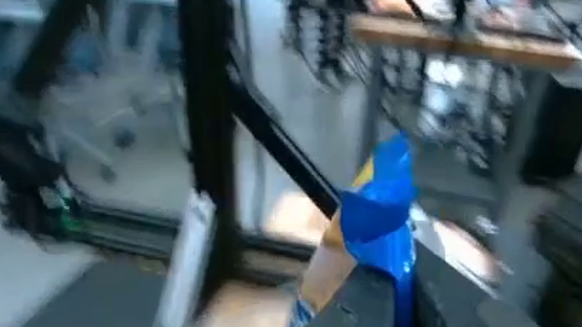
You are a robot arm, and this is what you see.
Camera distance of the surface at (495, 235)?
(A) 1.1 ft
(B) 0.4 ft
(C) 0.7 ft
(D) 1.8 ft
D
how far away is the surface at (473, 172) from the surface at (239, 262)
(A) 1.2 ft
(B) 2.6 ft
(C) 12.0 ft
(D) 5.6 ft
D
How much farther from the camera is the surface at (528, 182) than the surface at (202, 149)?
(A) 28.4 ft
(B) 16.5 ft
(C) 9.6 ft
(D) 5.6 ft
D
how far away is the surface at (239, 262) from the camera in this shot
(A) 1.2 ft
(B) 1.7 ft
(C) 2.5 ft
(D) 0.8 ft
B
Is the distance from the camera to the surface at (372, 107) smaller than the distance from the camera to the surface at (473, 172)?
(A) No
(B) Yes
B
